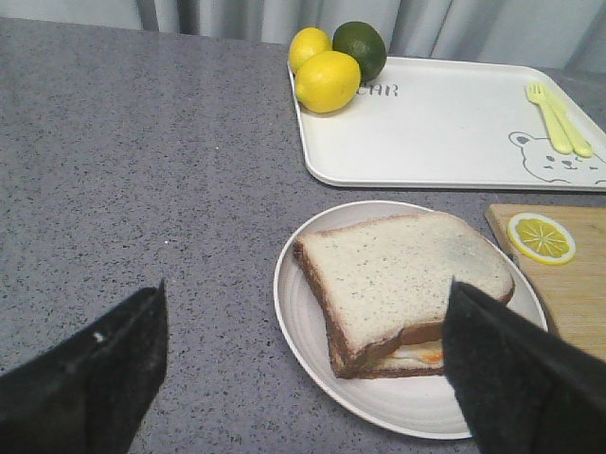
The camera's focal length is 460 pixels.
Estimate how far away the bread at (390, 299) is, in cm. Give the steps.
True span ≈ 13.9 cm
Opposite edges: (323, 313), (510, 276)
Apparent span = sqrt((510 - 323)^2 + (313 - 276)^2) = 191 px
Depth = focal length * true span / apparent span = 460 * 13.9 / 191 = 33.5 cm
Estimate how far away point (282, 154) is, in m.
0.48
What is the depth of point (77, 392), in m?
0.07
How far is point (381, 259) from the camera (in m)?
0.33
